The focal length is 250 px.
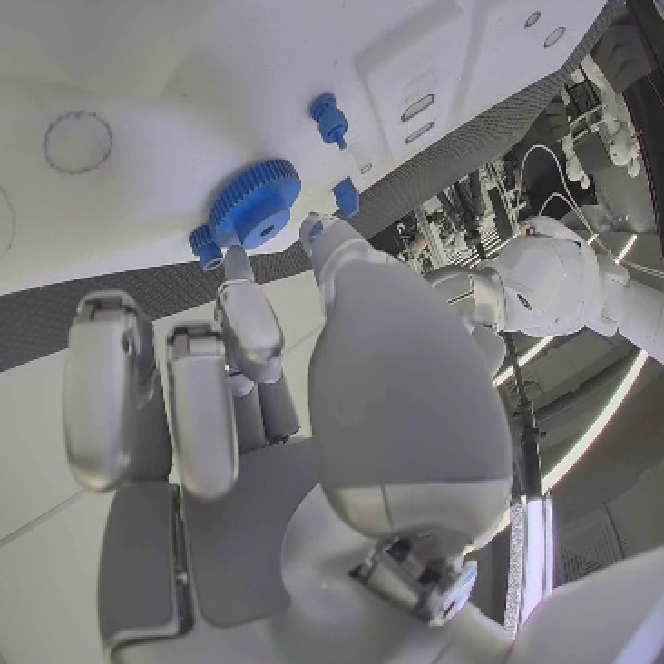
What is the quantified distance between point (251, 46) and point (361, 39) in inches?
1.76

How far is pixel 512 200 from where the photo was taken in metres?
3.37

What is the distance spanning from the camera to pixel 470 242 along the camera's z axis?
2.158ft

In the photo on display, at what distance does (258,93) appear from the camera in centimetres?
6.9

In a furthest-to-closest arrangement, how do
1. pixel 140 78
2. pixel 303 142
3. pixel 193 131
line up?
1. pixel 303 142
2. pixel 193 131
3. pixel 140 78

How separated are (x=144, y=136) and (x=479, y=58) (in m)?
0.18

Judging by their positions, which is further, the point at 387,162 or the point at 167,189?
the point at 387,162

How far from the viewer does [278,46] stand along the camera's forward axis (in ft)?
0.18

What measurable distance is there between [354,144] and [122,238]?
0.15 m

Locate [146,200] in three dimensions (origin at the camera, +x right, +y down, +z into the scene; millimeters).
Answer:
(-82, -45, 82)

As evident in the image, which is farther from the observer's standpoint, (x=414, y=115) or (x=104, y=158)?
(x=414, y=115)

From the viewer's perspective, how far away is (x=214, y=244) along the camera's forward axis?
13.3 centimetres

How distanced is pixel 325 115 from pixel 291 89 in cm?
2.1

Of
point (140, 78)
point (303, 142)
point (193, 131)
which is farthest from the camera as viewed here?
point (303, 142)

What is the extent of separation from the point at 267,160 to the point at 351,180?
9.9cm

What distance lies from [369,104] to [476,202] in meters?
0.67

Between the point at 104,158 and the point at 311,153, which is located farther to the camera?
the point at 311,153

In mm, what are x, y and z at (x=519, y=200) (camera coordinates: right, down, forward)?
(3227, -1651, 3244)

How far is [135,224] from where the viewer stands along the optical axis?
9.0 centimetres

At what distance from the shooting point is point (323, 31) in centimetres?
5.7

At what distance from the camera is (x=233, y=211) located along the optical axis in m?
0.12

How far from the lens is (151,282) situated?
157mm

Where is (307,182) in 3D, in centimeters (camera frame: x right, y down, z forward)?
(-1.6, -8.4, 15.9)
